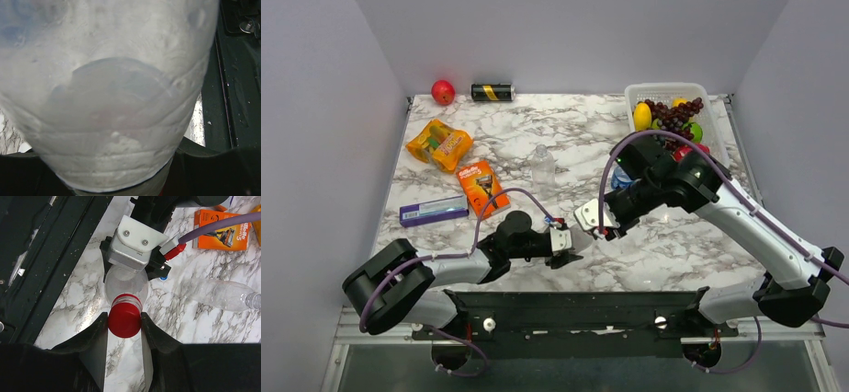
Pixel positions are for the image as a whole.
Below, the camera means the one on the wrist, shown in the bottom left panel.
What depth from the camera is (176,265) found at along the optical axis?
44.8 cm

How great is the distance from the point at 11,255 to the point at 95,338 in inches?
13.71

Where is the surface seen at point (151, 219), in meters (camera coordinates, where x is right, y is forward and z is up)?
(0.027, 0.217, 0.102)

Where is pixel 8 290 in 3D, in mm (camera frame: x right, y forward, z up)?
(-264, 340, 8)

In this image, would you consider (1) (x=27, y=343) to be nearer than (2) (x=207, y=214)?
Yes

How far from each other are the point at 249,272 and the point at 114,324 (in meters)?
0.576

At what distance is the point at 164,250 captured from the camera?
0.152m

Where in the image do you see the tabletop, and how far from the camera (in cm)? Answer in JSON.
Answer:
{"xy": [81, 298], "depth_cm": 38.9}

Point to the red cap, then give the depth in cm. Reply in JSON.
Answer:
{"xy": [124, 321], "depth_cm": 14.2}

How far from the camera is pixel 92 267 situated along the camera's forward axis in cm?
38.4

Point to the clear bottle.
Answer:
(124, 283)

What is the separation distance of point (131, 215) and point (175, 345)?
0.217 metres

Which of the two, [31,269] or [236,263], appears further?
[236,263]

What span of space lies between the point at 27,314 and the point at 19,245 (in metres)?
0.152

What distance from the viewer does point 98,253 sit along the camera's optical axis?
0.382 metres

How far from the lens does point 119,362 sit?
449mm

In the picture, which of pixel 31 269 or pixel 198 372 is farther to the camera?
pixel 31 269

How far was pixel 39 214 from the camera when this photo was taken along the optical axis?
13.07 inches

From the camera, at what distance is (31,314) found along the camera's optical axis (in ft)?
1.204

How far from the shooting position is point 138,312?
14.6 centimetres
